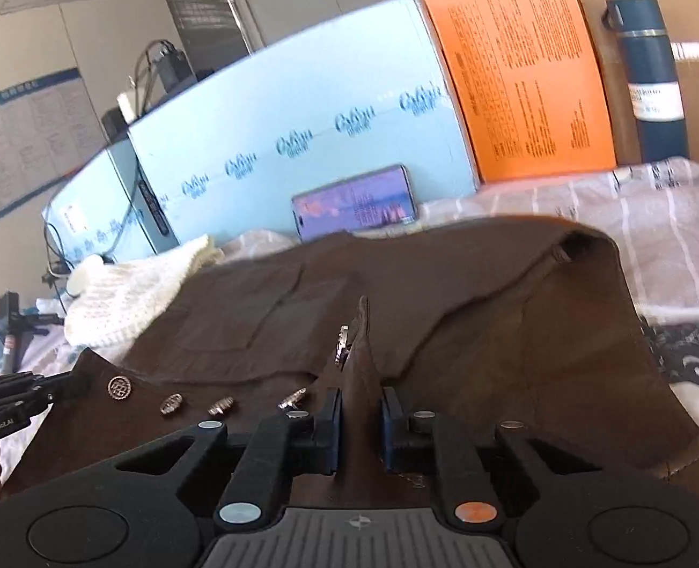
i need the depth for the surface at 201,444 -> It's about 7.6 cm away.
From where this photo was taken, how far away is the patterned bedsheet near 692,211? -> I'd say 25.0 cm.
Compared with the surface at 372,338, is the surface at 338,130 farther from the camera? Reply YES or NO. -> YES
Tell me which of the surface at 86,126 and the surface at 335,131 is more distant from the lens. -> The surface at 86,126 sits farther back.
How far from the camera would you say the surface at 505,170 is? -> 52.5 cm.
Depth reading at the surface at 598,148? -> Around 43.4 cm.
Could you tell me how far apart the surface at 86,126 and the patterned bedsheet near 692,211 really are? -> Straight line: 308.1 cm.
